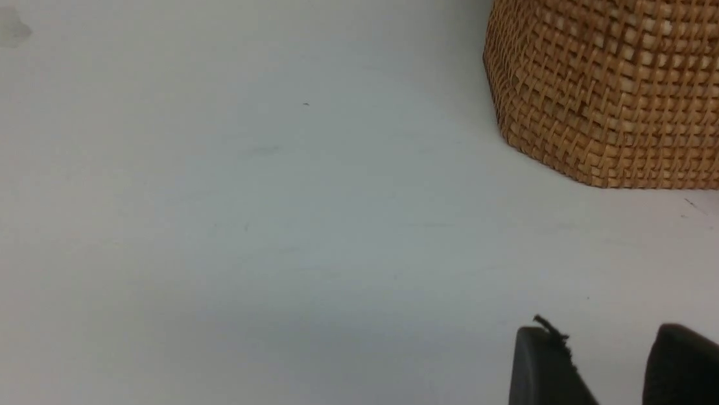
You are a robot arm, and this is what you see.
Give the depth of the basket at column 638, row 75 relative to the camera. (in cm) That's 27.2 cm.
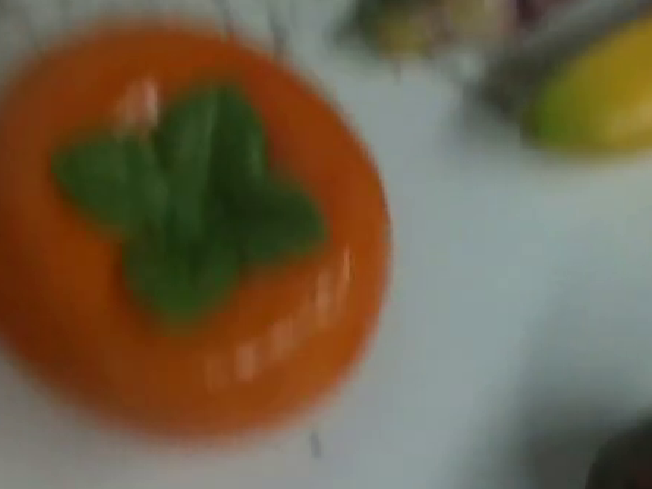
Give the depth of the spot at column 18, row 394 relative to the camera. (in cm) That's 31.0 cm.
